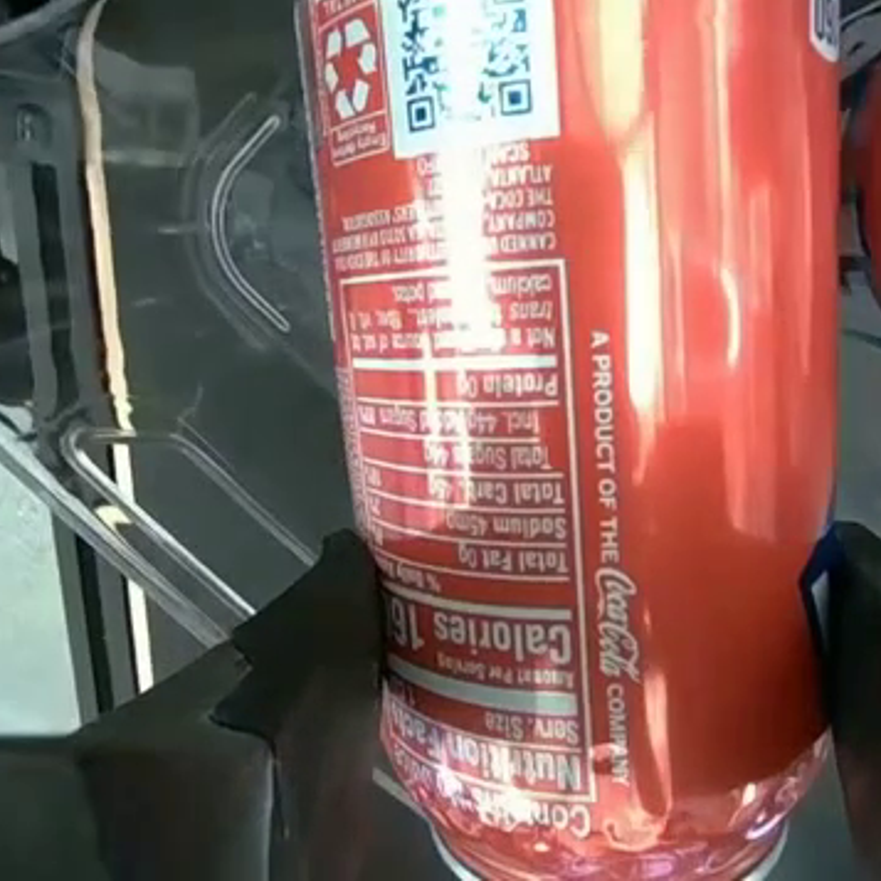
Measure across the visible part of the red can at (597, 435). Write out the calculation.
Physical size ≈ 5.3 cm
Opposite edges: (349, 435), (835, 435)
Apparent size = 835 - 349 = 486 px
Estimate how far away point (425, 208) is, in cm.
7.5
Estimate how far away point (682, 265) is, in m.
0.073
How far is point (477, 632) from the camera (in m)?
0.081
